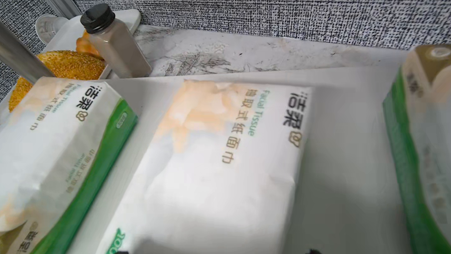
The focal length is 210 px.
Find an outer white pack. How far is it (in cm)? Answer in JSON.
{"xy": [200, 220], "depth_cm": 9.7}
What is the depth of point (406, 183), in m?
0.12
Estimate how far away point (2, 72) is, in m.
0.51
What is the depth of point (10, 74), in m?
0.52
